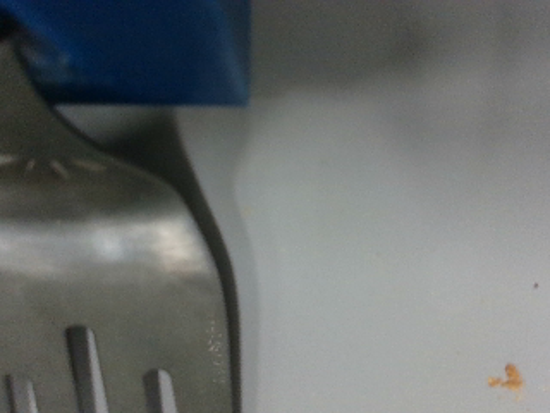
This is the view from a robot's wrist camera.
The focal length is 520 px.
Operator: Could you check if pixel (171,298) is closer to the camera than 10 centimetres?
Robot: yes
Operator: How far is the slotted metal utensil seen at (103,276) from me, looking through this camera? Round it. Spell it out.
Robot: eight centimetres
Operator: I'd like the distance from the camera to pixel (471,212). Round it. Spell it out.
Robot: seven centimetres
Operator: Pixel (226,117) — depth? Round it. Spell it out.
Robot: seven centimetres
